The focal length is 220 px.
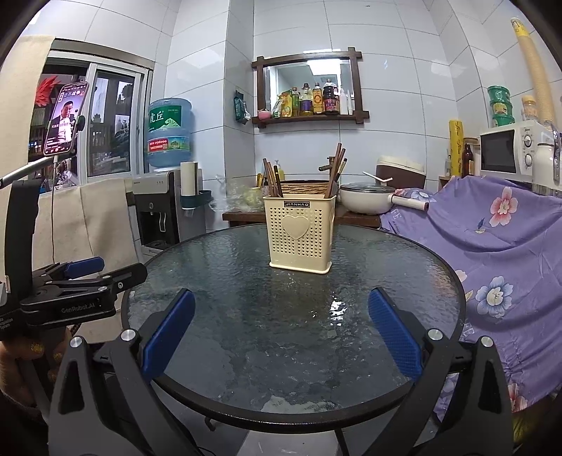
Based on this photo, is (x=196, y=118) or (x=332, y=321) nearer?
(x=332, y=321)

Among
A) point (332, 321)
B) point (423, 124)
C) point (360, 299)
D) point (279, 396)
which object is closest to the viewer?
point (279, 396)

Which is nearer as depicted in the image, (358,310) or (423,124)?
(358,310)

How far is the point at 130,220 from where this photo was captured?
1030 millimetres

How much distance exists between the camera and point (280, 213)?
435mm

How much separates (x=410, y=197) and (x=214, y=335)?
3.020 feet

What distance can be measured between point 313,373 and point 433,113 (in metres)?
1.585

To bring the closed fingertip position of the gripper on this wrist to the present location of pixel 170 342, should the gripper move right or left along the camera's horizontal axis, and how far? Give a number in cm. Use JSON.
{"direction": "left", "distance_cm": 5.2}

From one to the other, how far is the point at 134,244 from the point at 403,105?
1.891 m

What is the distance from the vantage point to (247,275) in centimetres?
44.9

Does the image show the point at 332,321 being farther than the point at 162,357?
Yes

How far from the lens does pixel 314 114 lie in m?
1.214

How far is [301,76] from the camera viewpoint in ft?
4.067

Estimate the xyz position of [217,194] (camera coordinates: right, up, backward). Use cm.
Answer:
(-35.8, 17.7, -117.7)

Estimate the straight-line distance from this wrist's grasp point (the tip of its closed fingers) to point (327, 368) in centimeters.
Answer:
15.7

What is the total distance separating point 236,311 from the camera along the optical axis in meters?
0.324

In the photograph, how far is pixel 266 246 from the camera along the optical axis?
24.24 inches

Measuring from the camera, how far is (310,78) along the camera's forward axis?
122.7cm

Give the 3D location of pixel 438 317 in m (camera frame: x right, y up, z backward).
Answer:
(0.249, -0.144, -0.250)

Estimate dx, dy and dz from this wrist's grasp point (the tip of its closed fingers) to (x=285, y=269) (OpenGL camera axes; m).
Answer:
(0.010, -0.059, -0.340)

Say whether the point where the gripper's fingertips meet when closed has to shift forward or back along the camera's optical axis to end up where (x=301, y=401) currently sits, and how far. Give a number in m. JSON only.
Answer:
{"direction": "forward", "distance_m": 0.033}

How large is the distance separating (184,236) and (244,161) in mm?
606

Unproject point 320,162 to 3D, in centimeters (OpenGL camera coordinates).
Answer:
(25.8, 41.7, -136.1)

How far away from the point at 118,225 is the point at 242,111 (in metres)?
0.971

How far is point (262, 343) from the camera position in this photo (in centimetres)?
25.2

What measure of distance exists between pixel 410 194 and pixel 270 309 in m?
0.846

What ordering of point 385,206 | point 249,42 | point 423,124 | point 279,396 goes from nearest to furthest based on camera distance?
1. point 279,396
2. point 385,206
3. point 423,124
4. point 249,42
